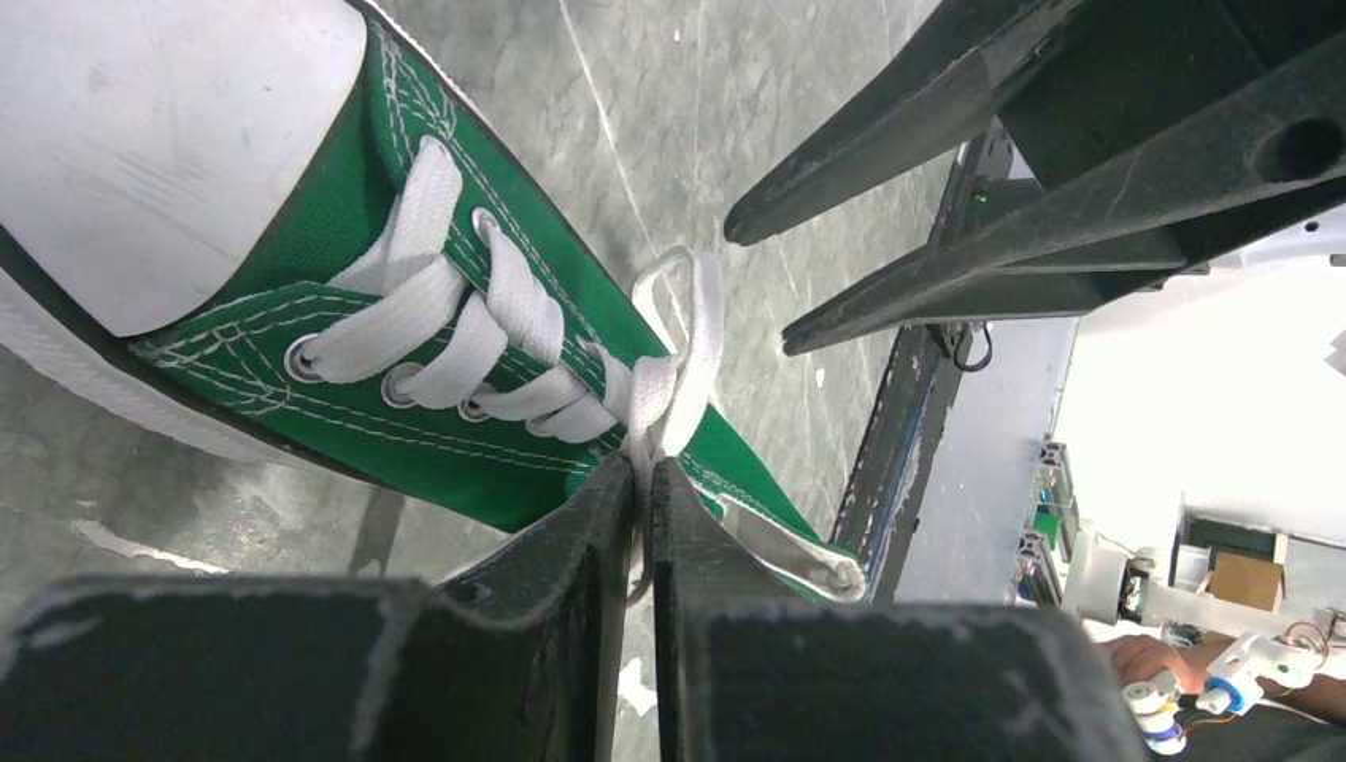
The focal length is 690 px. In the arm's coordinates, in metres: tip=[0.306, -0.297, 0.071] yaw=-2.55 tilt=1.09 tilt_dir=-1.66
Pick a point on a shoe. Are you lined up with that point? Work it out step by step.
Shoe: pixel (305, 281)
Going straight down, the gripper lands at: (463, 425)
Offset right in the picture ≈ -0.059 m
Offset up in the picture ≈ 0.039 m
Picture right, in the arm's axes = (cos(yaw), sin(yaw)) = (cos(-2.55), sin(-2.55)) = (-0.830, -0.558)
Picture up, in the arm's axes = (-sin(yaw), cos(yaw)) = (0.558, -0.830)
Move = offset right × picture right + offset up × picture up = -0.059 × (-0.830, -0.558) + 0.039 × (0.558, -0.830) = (0.071, 0.001) m
Target = tip + move = (0.306, -0.297) + (0.071, 0.001) = (0.377, -0.296) m
Length of the move = √(0.071² + 0.001²) = 0.071 m
Lined up (within 0.02 m)? 0.071 ≥ 0.02, so no
